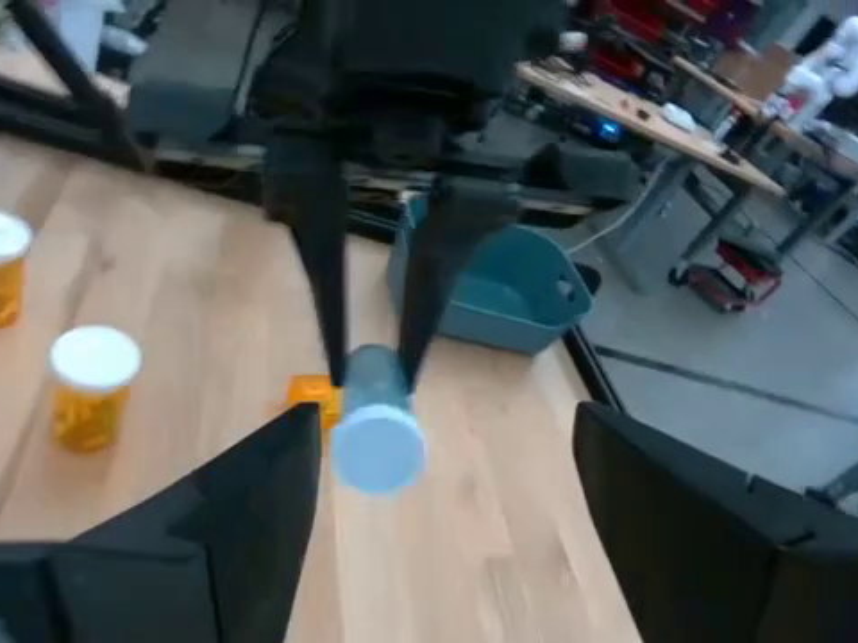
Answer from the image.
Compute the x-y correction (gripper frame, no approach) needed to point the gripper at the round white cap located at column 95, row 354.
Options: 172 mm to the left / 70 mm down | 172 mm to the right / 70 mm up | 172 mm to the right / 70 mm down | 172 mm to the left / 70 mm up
172 mm to the left / 70 mm down
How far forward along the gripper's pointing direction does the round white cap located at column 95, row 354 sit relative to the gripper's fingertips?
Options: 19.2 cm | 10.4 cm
19.2 cm
